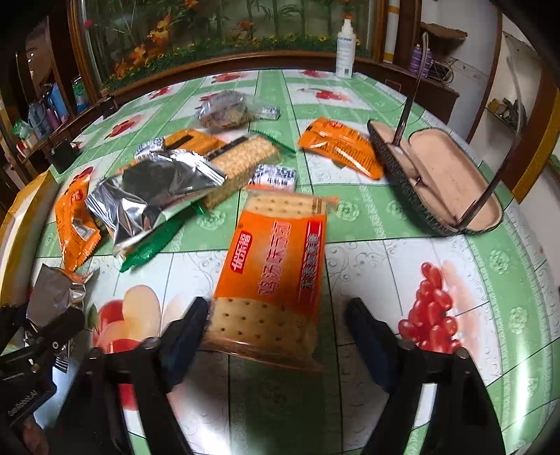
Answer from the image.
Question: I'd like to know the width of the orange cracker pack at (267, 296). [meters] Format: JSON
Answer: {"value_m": 0.058}

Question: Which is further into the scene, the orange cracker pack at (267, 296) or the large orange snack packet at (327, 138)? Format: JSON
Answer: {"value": "large orange snack packet"}

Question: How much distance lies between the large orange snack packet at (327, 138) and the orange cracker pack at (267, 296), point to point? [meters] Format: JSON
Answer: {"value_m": 0.165}

